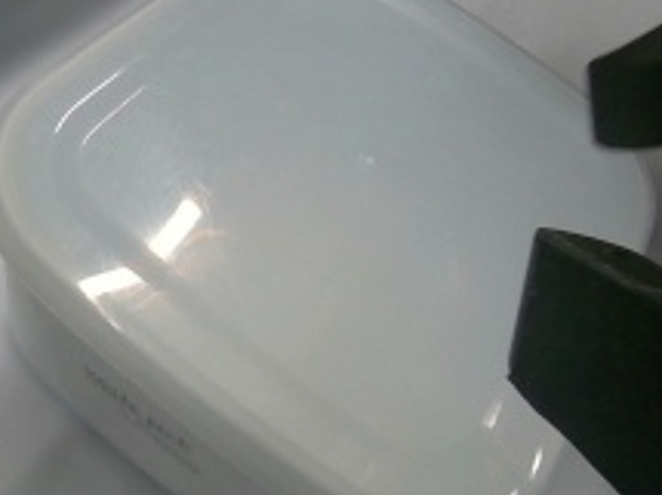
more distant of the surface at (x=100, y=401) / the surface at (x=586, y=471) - The surface at (x=586, y=471)
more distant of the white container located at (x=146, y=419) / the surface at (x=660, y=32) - The white container located at (x=146, y=419)
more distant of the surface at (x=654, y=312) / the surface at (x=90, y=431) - The surface at (x=90, y=431)
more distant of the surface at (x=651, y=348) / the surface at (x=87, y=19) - The surface at (x=87, y=19)
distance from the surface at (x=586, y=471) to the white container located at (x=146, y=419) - 12 centimeters
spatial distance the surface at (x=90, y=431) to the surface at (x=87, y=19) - 14 centimeters
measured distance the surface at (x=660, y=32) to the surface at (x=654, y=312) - 7 centimeters
